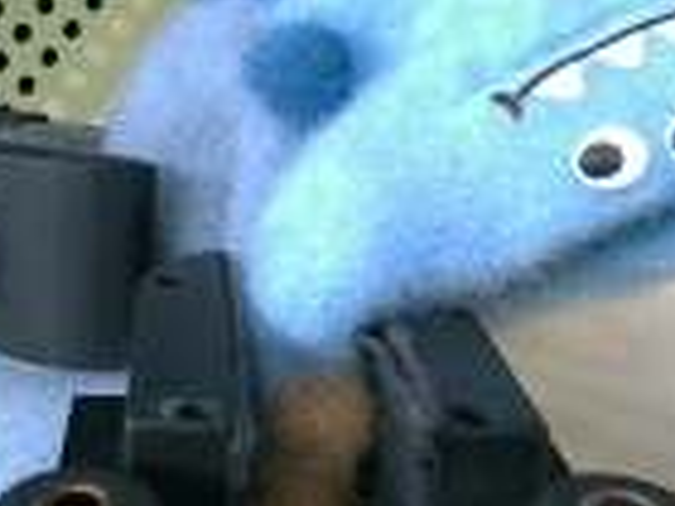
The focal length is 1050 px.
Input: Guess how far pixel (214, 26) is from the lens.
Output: 0.130 metres
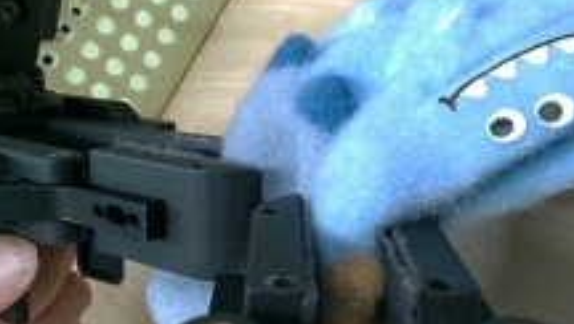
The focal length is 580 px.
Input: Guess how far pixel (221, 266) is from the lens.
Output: 0.098 metres
